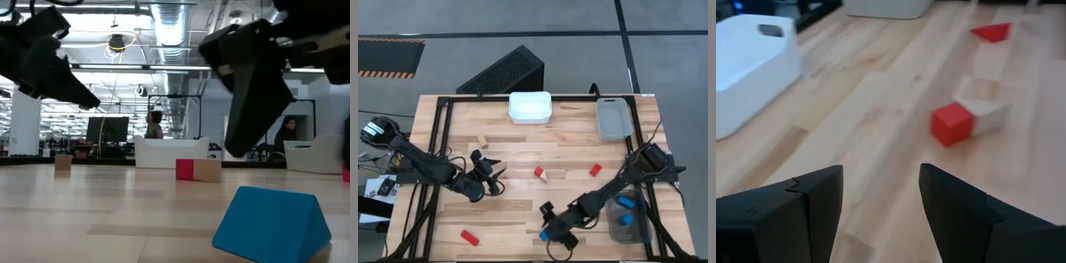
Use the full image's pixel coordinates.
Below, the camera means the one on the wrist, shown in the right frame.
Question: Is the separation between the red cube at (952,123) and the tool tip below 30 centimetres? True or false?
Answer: True

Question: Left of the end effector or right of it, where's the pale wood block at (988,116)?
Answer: Right

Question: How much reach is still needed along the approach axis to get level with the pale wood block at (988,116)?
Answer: ~138 millimetres

